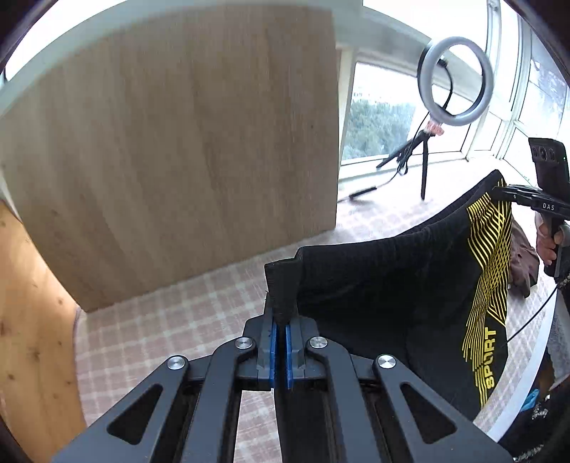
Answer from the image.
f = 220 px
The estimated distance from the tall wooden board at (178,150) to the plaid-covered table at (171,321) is 24.9 centimetres.
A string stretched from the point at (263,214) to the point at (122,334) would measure 31.6 centimetres.
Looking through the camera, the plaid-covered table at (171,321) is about 29.2 centimetres away.
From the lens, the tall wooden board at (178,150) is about 23.8 centimetres away.
